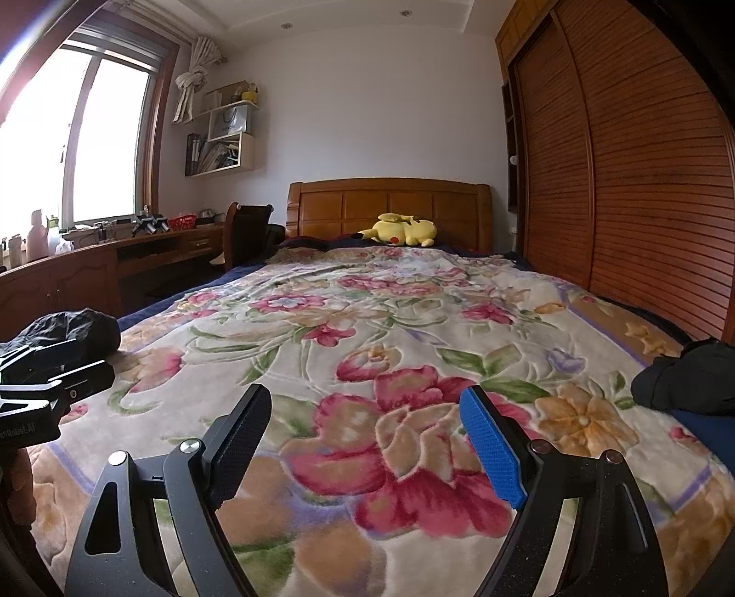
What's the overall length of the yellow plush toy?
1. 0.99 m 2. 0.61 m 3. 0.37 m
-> 3
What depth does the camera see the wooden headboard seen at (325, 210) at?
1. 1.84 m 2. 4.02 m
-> 1
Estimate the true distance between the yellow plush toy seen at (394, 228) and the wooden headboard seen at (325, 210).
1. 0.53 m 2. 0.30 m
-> 1
